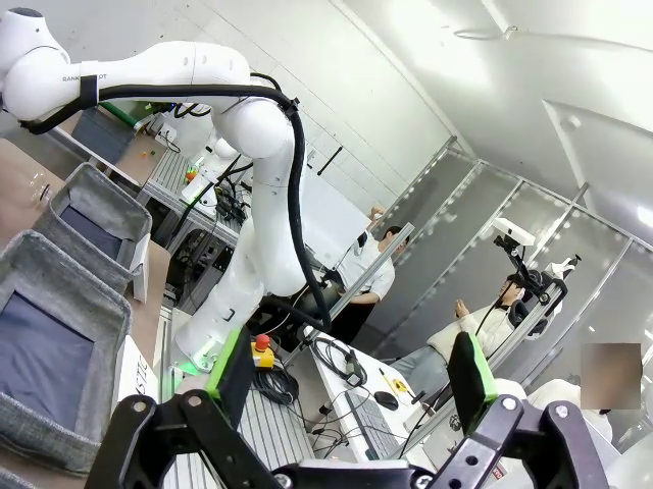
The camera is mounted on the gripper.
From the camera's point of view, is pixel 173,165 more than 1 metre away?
yes
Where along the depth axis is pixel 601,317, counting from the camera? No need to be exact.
1.7 metres
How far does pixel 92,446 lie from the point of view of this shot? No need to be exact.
0.3 metres
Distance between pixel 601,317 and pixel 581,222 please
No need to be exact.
0.7 metres
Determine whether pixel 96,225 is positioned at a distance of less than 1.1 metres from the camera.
yes
